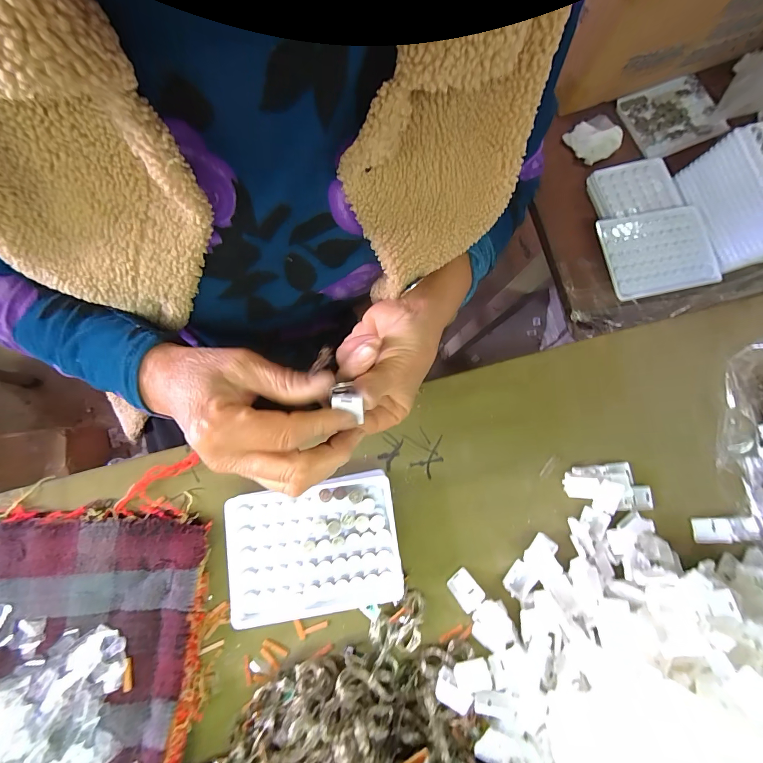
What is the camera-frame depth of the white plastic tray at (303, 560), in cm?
28.1
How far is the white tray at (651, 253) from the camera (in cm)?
39.4
